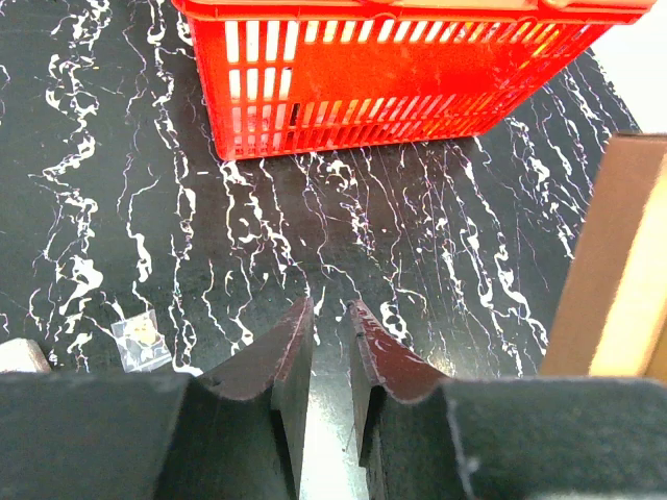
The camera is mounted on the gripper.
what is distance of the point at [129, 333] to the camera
15 in
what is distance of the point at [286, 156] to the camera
20 in
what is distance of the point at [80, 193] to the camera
17 in
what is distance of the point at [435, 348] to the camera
18 in
